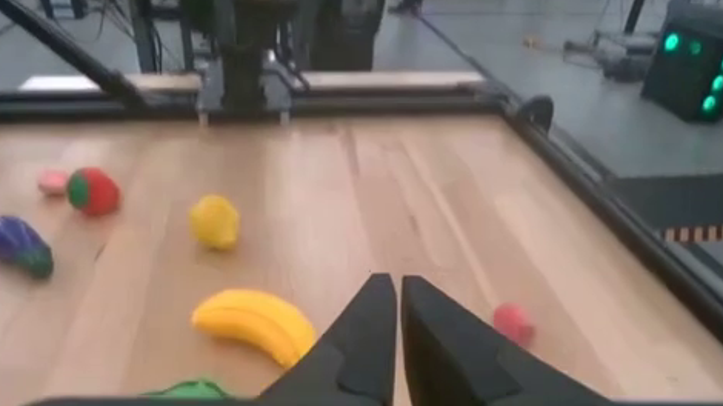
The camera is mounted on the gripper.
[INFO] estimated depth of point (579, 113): 3.11 m
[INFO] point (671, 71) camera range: 3.20 m
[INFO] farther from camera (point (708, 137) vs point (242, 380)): point (708, 137)
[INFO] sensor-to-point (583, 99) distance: 3.32 m
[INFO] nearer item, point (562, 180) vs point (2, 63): point (562, 180)
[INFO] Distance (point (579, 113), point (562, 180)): 2.80 m
